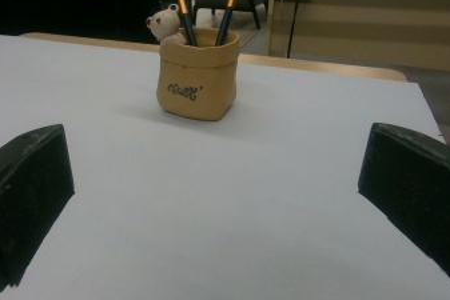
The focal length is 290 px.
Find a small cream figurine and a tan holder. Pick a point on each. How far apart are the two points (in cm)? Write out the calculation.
Small cream figurine: at (164, 23), depth ~ 26.0 cm
Tan holder: at (195, 94), depth ~ 28.1 cm
Gap across the image ~ 6.7 cm
Depth gap = 28.1 - 26.0 = 2.1 cm
Distance = sqrt(gap across the image**2 + depth gap**2) = sqrt(6.7**2 + 2.1**2) = 7.0 cm
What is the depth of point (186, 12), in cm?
30.4
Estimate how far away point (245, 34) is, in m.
3.094
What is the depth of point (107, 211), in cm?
20.3
